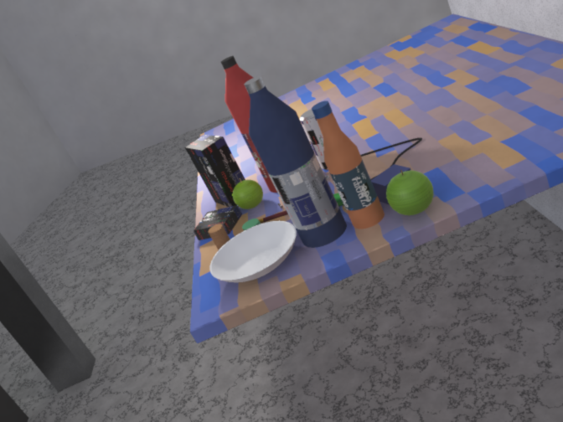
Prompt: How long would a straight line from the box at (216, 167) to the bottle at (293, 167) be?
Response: 15.0 inches.

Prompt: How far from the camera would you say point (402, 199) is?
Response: 37.6 inches.

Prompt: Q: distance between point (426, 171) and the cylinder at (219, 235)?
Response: 16.8 inches.

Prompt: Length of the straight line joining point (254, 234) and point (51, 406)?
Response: 62.7 inches.

